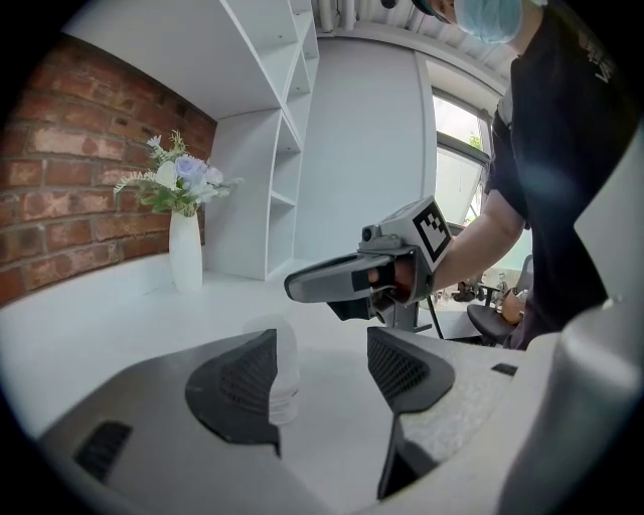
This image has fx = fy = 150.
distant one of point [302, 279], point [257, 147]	point [257, 147]
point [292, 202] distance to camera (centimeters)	60.6
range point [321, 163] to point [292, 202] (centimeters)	53.7
